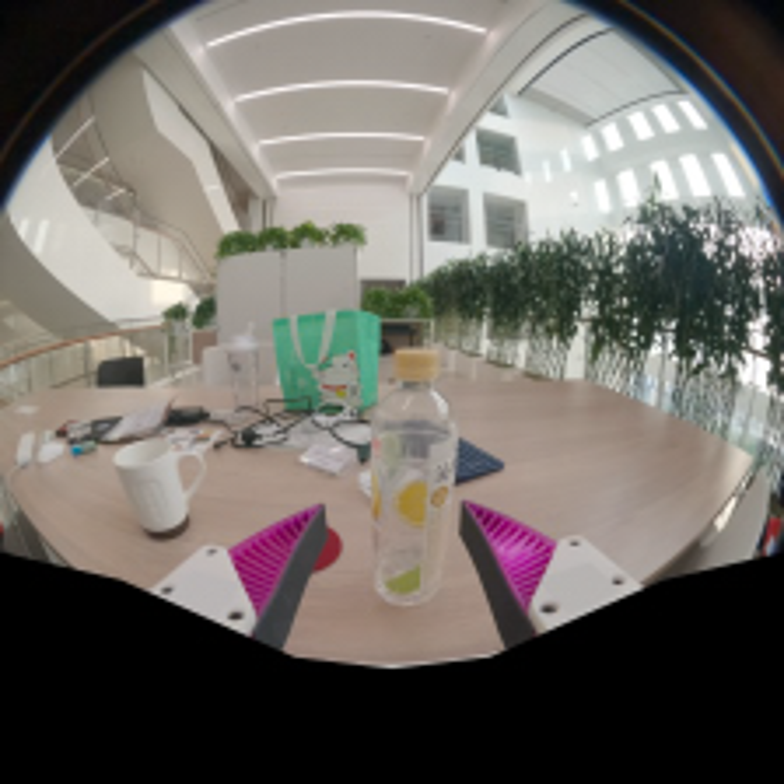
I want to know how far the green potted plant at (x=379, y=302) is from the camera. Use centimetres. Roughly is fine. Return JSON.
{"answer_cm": 312}
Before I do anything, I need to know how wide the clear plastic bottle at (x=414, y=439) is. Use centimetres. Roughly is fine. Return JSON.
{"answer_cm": 5}
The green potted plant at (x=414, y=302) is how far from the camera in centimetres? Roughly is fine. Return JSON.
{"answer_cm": 315}
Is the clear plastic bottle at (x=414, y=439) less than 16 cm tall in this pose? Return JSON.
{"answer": false}
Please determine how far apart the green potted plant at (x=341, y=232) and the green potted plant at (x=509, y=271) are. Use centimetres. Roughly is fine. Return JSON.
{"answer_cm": 195}
